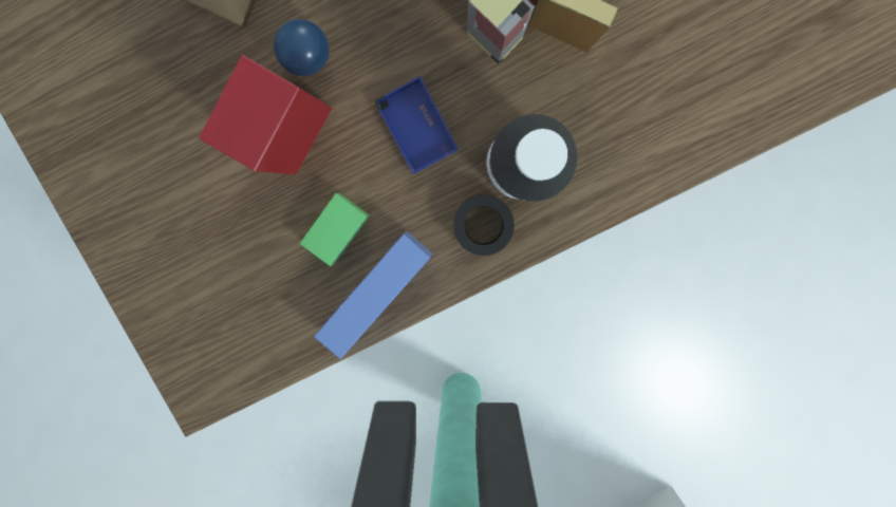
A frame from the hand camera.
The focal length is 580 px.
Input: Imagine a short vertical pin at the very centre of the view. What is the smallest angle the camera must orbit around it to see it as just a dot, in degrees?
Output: 7
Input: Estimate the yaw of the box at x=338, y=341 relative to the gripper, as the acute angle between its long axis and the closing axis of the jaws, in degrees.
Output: 49
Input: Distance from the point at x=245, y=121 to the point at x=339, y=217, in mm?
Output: 115
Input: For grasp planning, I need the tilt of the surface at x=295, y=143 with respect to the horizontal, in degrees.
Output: 90
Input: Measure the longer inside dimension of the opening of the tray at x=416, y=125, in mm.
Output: 63
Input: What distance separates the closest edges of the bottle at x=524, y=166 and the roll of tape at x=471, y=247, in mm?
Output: 5
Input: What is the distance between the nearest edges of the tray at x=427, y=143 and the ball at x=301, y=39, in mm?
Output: 47
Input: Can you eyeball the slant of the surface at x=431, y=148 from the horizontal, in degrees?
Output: 0
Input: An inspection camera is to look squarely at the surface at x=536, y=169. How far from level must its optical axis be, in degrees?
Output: 90
